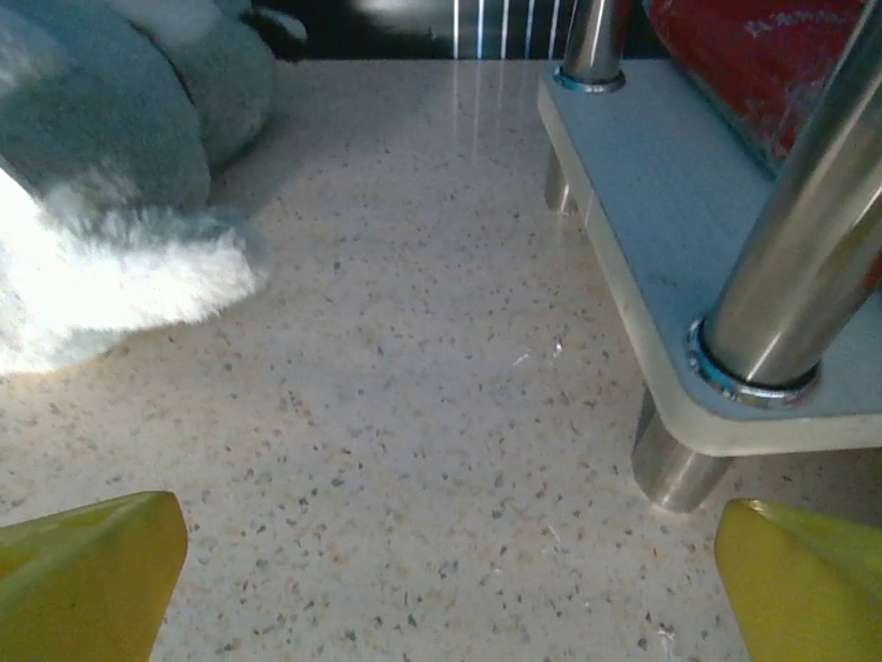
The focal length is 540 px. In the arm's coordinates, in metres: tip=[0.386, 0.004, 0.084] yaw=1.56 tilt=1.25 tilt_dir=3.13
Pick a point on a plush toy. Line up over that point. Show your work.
Plush toy: pixel (112, 179)
Going straight down, the gripper lands at: (445, 644)
Error right in the picture ≈ -0.110 m
Error up in the picture ≈ 0.112 m
Picture right, in the arm's axes = (cos(yaw), sin(yaw)) = (cos(1.56), sin(1.56)) = (0.011, 1.000)
Picture up, in the arm's axes = (-sin(yaw), cos(yaw)) = (-1.000, 0.011)
Move = error right * picture right + error up * picture up = -0.110 * (0.011, 1.000) + 0.112 * (-1.000, 0.011) = (-0.113, -0.109) m
Goal = tip + move = (0.386, 0.004) + (-0.113, -0.109) = (0.273, -0.105) m
Length of the move = sqrt((-0.113)^2 + (-0.109)^2) = 0.157 m
Lined up already (within 0.02 m)? 0.157 >= 0.02, so no
